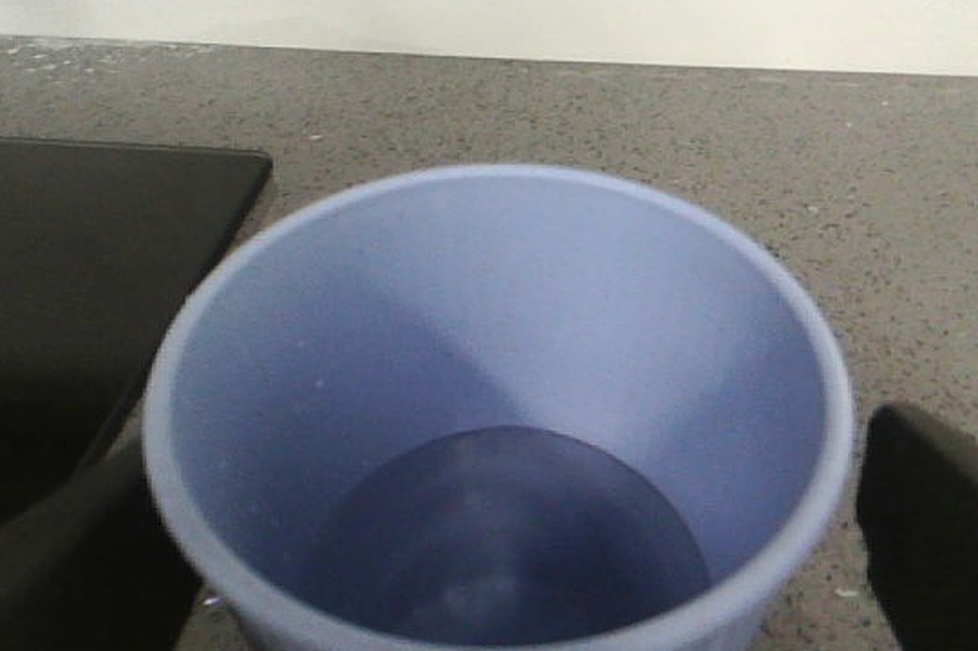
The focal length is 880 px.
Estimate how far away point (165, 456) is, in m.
0.096
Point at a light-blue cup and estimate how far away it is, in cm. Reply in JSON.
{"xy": [425, 306], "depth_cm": 14.3}
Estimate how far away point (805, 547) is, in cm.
8.2
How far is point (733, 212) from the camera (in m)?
0.322
